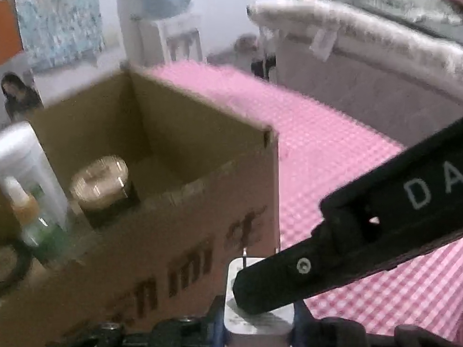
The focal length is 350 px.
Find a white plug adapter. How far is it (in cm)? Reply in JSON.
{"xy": [257, 342], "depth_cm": 11.3}
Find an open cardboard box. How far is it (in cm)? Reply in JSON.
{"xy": [180, 203], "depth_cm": 15.9}
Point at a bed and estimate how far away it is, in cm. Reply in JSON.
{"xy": [394, 44], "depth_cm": 51.9}
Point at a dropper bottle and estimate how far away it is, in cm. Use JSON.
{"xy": [31, 216], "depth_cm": 21.9}
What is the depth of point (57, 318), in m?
0.138
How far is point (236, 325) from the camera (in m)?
0.114
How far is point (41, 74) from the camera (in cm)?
144.6
